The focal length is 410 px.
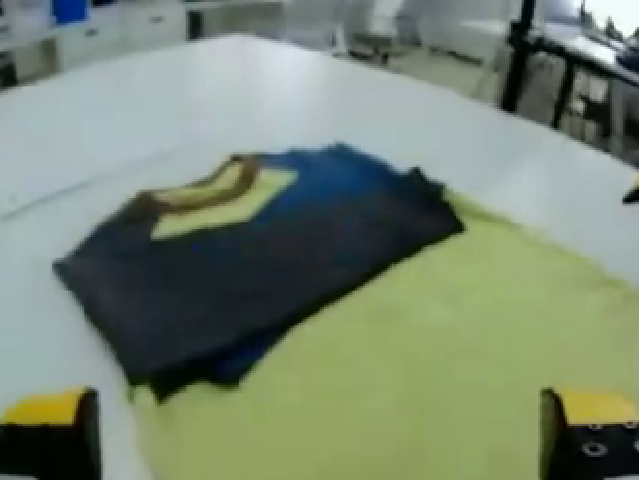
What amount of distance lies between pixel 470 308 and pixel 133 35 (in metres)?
2.344

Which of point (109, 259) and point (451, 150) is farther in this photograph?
point (451, 150)

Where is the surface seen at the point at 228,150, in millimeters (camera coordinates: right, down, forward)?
(-106, -103, 463)

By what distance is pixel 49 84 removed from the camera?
0.704m

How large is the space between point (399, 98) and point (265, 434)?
58.0cm

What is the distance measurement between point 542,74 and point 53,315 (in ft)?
6.635

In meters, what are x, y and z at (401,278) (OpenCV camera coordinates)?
(0.061, 0.029, 0.306)

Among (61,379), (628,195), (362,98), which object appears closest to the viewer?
(61,379)

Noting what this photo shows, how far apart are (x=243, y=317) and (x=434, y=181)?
0.780ft

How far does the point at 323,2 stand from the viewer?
2.278 meters

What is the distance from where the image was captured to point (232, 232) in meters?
0.334

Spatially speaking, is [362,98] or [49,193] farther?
[362,98]

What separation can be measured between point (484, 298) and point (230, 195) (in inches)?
9.42

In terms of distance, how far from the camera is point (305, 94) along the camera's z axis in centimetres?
63.1

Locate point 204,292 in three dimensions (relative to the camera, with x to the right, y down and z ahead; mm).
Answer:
(-80, 37, 278)

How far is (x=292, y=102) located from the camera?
597 millimetres

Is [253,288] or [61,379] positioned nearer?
[61,379]

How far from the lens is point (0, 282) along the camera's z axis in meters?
0.269

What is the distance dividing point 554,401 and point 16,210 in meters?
0.465

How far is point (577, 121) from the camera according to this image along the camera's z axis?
2.167 meters

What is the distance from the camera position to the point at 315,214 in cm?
36.5

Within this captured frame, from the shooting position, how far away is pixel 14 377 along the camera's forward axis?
0.205m

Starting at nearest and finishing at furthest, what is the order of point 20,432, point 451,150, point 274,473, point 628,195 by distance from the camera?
1. point 20,432
2. point 274,473
3. point 628,195
4. point 451,150
